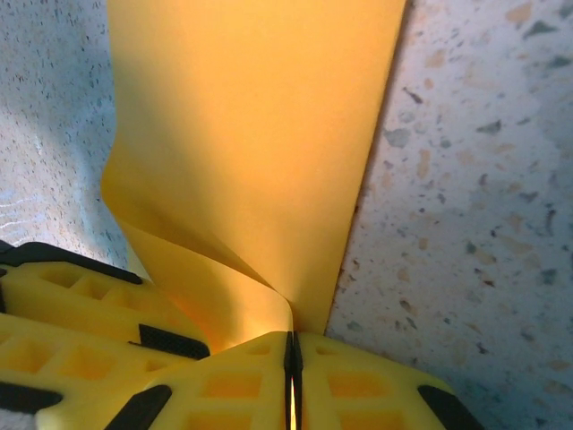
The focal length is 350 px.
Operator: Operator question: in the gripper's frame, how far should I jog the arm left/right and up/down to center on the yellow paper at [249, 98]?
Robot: left: 0.010 m; up: 0.061 m
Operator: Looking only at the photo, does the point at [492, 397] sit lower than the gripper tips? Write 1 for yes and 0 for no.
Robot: 1
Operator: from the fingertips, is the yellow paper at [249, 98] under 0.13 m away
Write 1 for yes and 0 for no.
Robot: 1
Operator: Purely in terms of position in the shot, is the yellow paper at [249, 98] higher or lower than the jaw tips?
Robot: higher
